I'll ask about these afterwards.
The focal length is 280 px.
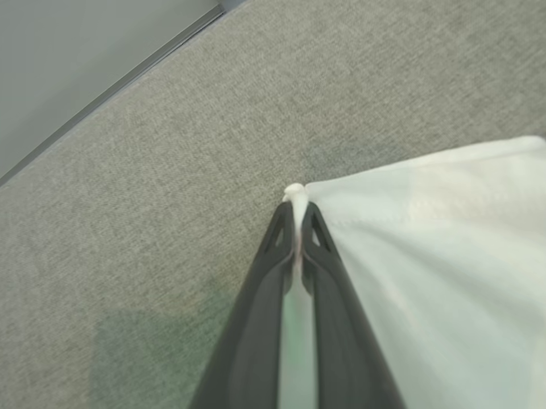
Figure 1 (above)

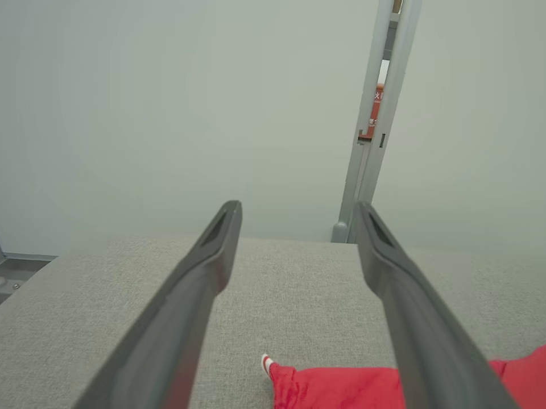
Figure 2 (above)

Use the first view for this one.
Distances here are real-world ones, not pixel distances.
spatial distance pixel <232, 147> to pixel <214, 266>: 42 mm.
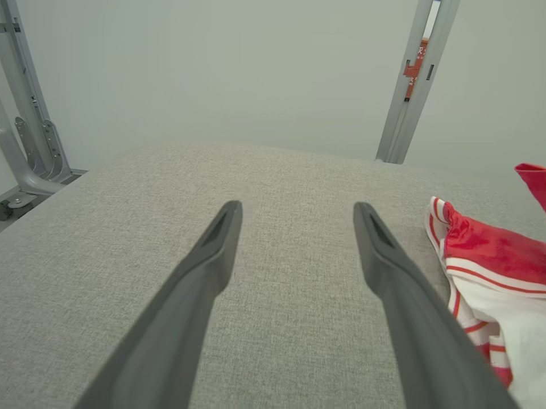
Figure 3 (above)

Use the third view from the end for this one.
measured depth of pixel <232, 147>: 102 mm.
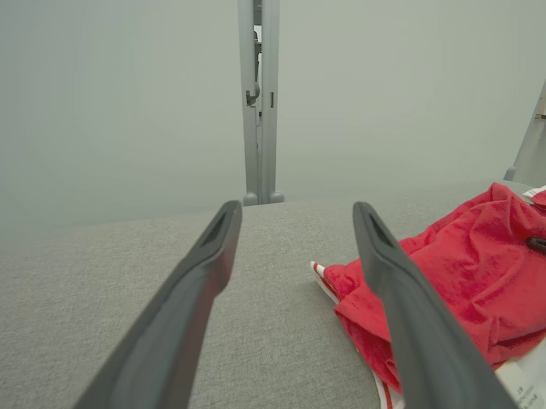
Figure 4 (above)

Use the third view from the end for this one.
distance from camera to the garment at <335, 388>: 224 mm.
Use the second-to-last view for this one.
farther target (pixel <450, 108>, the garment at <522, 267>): Pixel <450, 108>.
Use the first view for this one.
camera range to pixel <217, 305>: 94 mm.
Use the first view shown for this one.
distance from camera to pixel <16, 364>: 106 mm.
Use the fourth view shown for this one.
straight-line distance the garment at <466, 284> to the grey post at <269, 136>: 560 mm.
